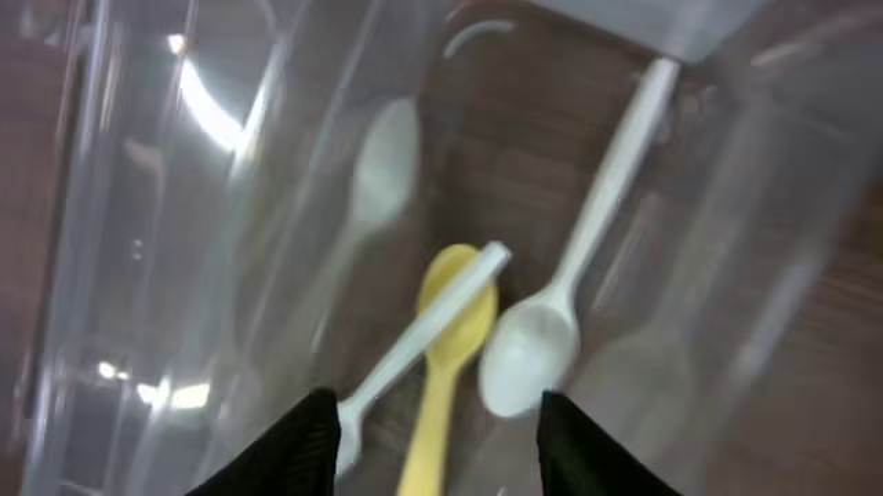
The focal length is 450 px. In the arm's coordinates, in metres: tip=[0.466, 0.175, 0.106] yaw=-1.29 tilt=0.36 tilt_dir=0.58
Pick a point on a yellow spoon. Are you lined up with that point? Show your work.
Yellow spoon: pixel (449, 331)
Where the gripper would land: (465, 307)
Offset right in the image ≈ -0.006 m
Offset up in the image ≈ -0.012 m
Image right, in the arm's axes = (cos(yaw), sin(yaw)) = (cos(-1.29), sin(-1.29)) = (0.277, -0.961)
Image up, in the arm's axes = (-sin(yaw), cos(yaw)) = (0.961, 0.277)
Move = offset right * image right + offset up * image up = -0.006 * (0.277, -0.961) + (-0.012) * (0.961, 0.277) = (-0.013, 0.002) m
New position = tip + move = (0.466, 0.175) + (-0.013, 0.002) = (0.453, 0.177) m
Length of the move = sqrt((-0.013)^2 + 0.002^2) = 0.013 m
Lined up (within 0.02 m)? 0.013 < 0.02, so yes
